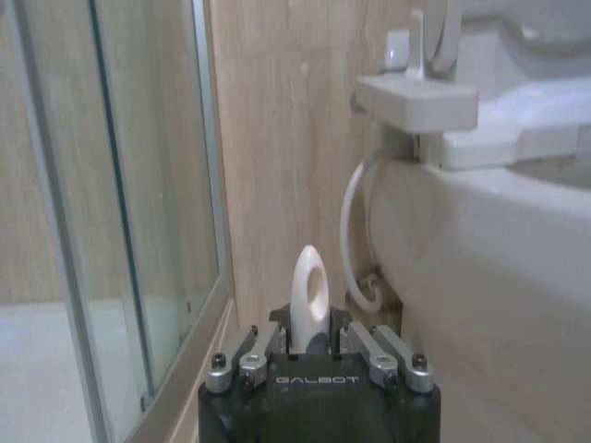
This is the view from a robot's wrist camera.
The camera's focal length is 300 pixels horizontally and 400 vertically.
Camera distance of the surface at 178,142? Tell me briefly.
About 551 millimeters from the camera.
How far away from the viewer does the surface at 577,146 sit? Tell me briefly.
The surface at 577,146 sits about 370 millimeters away.
Give the depth of the surface at 369,389 relative to the camera. Tell me briefly.
Estimated at 108 millimeters.
The surface at 21,199 — depth? Tell me briefly.
Roughly 712 millimeters.
Next, the distance between the surface at 544,70 and the surface at 431,263. Tell me briefly.
Roughly 263 millimeters in a straight line.
At what distance from the camera does the surface at 87,53 appear? Tell me briefly.
That's 311 millimeters.
How far does the surface at 431,263 lie from the point of view of this shot? Tell me briefly.
Its depth is about 409 millimeters.
How far away does the surface at 544,70 sit from the point where this was shot? Tell me briefly.
That's 416 millimeters.
